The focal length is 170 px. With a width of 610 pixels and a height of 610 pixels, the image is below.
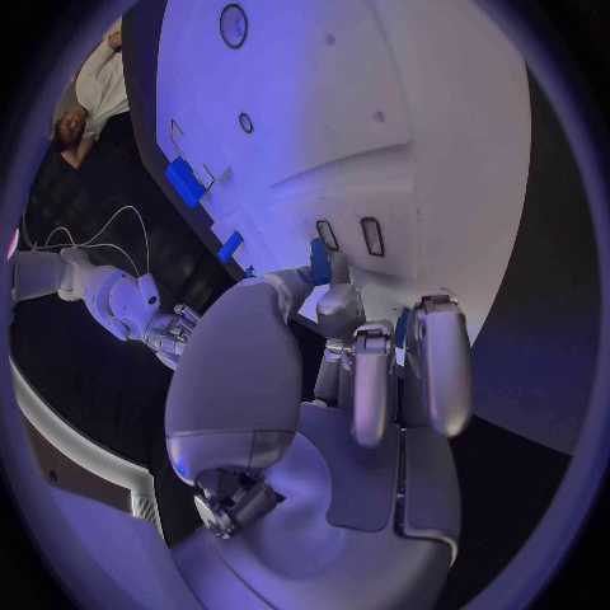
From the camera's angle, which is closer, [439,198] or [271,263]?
[439,198]

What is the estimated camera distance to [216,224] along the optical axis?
0.24 m

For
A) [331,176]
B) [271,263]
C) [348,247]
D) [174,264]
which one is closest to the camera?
[331,176]

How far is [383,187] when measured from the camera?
0.07m

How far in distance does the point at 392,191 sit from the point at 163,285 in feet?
3.11

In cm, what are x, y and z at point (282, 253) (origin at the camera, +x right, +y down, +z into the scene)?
(-3.0, -5.2, 20.6)

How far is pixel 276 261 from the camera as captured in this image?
0.23m

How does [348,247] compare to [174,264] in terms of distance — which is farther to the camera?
[174,264]

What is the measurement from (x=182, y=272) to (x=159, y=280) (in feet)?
0.41

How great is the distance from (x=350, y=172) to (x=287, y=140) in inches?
1.53

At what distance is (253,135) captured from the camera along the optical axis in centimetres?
9.1

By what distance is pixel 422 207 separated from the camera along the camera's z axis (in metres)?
0.07

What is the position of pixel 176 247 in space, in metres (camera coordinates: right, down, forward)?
(-0.612, -0.222, 0.654)

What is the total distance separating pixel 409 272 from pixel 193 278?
917 millimetres

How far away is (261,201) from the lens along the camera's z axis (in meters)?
0.16

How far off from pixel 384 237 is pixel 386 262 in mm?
17

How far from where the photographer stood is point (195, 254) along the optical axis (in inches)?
28.62

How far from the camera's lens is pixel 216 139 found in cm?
11.9

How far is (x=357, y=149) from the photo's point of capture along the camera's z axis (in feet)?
0.22

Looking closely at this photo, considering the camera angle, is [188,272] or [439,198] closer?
[439,198]

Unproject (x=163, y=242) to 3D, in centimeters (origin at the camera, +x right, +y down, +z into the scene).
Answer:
(-66.5, -23.9, 61.6)

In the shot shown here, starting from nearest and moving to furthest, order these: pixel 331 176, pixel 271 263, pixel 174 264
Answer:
pixel 331 176 → pixel 271 263 → pixel 174 264

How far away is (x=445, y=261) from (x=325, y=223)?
81 millimetres
